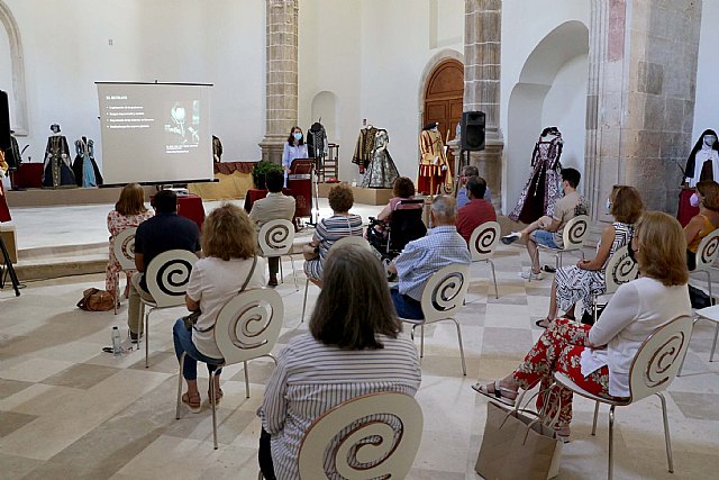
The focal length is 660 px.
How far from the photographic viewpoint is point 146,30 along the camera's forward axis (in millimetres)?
13914

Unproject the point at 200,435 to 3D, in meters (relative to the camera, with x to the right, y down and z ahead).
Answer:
(-0.73, 0.90, 3.04)

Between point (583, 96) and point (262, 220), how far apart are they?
6.04 m

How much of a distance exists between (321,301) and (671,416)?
2.34 meters

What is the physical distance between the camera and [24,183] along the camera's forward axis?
38.9 ft

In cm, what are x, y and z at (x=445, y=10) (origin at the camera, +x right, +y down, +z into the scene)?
(175, -467, 1341)

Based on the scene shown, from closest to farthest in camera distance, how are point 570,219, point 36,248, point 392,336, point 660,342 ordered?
1. point 392,336
2. point 660,342
3. point 570,219
4. point 36,248

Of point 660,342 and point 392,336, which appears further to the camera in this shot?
point 660,342

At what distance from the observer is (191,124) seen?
8.71m

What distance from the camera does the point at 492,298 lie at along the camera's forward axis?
5719mm

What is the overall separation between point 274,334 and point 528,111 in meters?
7.67

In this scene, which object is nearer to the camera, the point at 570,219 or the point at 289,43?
the point at 570,219

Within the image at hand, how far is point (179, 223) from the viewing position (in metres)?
3.96

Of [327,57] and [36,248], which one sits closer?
[36,248]

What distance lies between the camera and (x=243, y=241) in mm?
2971

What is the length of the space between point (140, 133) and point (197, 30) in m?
6.91

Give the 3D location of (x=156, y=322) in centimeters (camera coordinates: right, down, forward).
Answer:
(-153, 62, 495)

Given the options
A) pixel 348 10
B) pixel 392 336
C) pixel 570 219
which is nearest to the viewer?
pixel 392 336

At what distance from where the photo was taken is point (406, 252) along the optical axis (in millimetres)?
3645

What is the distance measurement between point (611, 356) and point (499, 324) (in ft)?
7.94

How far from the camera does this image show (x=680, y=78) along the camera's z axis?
7727mm

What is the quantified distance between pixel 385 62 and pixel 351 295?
13918 mm

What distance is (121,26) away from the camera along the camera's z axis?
13.6 m
